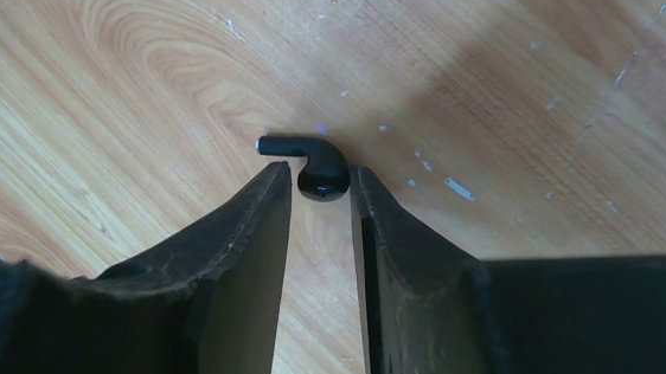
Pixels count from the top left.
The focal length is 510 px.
From the end effector fingertips to the small black earbud it is 3 mm.
